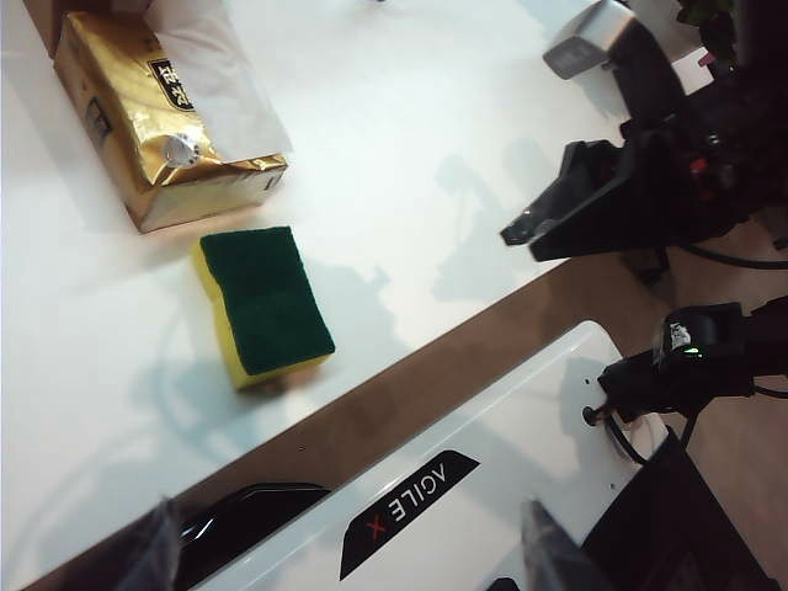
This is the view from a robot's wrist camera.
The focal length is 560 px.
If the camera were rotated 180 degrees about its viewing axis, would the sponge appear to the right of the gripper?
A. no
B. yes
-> B. yes
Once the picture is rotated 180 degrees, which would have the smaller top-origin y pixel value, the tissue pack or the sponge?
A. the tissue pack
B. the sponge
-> B. the sponge
